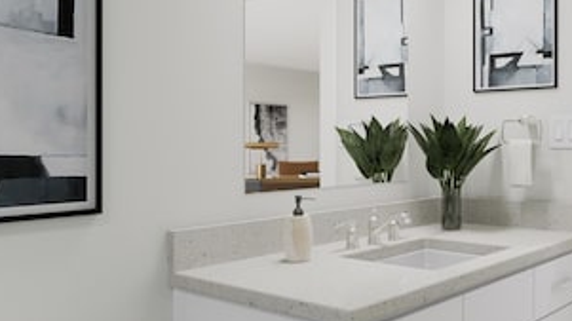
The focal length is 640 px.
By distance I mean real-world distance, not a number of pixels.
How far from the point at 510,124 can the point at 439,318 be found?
110 centimetres

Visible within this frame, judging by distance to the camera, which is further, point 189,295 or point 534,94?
point 534,94

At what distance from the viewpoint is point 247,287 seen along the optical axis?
4.90ft

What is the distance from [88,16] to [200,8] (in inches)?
12.3

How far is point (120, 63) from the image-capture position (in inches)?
62.8

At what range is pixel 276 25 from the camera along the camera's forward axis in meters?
1.98

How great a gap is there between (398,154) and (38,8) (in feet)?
4.43

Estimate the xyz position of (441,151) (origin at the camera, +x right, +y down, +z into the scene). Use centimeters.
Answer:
(58, -4, 233)

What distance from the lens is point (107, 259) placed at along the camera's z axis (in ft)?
5.18

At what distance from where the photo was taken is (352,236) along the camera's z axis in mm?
1967

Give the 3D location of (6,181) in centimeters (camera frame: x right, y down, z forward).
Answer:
(-55, 4, 143)

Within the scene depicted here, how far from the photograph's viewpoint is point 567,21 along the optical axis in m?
2.16

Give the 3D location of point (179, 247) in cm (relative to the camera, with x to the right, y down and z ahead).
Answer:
(-25, 22, 168)

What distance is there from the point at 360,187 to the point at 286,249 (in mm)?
545

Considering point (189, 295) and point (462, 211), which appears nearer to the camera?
point (189, 295)

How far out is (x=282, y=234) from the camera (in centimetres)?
189

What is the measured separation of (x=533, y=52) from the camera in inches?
89.0

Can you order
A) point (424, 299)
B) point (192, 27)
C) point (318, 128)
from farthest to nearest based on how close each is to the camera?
point (318, 128), point (192, 27), point (424, 299)

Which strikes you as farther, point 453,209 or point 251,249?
point 453,209

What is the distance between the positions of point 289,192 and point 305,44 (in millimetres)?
486

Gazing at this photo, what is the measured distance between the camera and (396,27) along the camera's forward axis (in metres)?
2.34

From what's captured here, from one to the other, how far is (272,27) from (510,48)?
96 centimetres

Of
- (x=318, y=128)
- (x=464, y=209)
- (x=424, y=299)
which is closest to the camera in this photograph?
(x=424, y=299)
